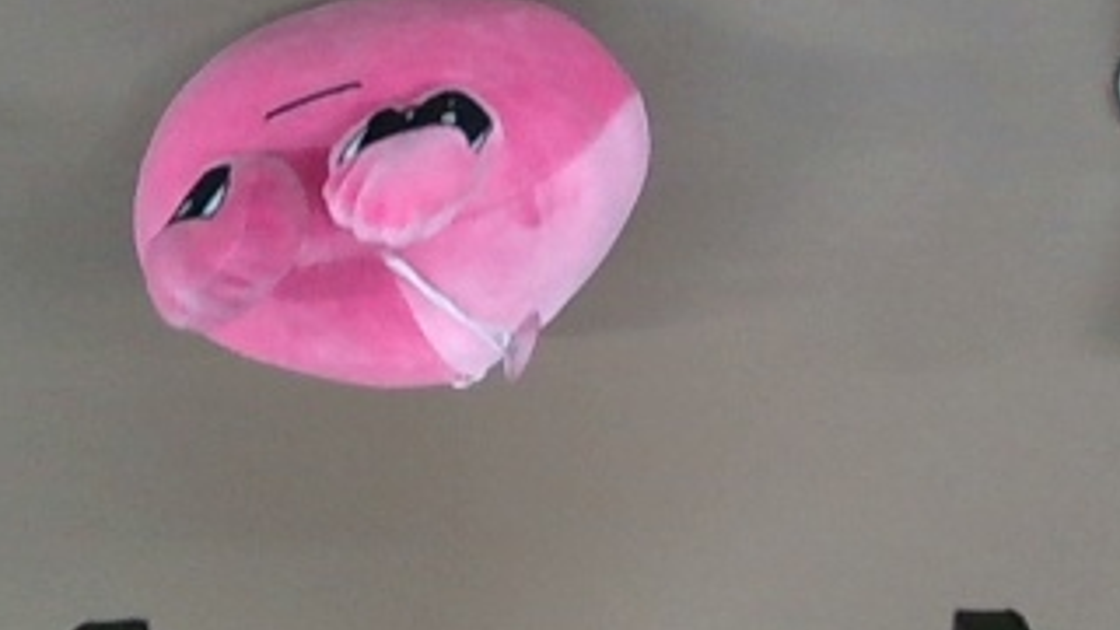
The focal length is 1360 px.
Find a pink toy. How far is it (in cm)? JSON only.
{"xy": [393, 176], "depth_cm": 38.6}
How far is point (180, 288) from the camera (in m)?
0.384
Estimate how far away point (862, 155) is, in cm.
58.3
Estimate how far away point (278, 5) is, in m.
0.566
